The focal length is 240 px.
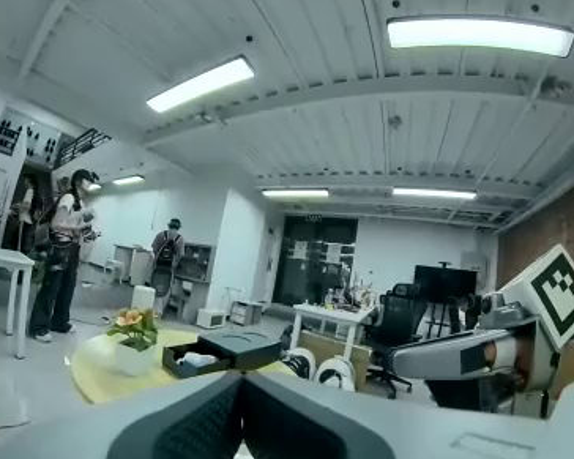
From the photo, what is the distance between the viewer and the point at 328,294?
2598 millimetres

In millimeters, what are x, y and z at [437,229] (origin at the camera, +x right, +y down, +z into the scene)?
(3291, -55, 5004)

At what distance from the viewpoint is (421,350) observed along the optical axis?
0.179 m

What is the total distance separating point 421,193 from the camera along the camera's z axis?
3.530 meters

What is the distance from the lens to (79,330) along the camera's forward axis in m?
1.775

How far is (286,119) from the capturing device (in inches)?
117.34

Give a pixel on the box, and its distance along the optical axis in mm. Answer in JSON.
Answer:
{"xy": [197, 360], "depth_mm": 475}

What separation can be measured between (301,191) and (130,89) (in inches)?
116.49

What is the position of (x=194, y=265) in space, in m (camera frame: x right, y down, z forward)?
(-1.551, 0.605, 3.785)

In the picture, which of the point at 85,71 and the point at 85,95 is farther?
the point at 85,95

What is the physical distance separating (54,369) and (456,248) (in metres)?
6.522

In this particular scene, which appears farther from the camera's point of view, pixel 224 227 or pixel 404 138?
pixel 224 227

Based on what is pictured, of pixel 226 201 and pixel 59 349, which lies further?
pixel 226 201

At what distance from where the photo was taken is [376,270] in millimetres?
5116

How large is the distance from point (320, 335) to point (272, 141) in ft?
9.020

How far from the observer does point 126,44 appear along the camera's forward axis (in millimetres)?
1696

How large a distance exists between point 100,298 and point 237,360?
3.608 meters

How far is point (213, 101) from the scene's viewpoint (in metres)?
2.678
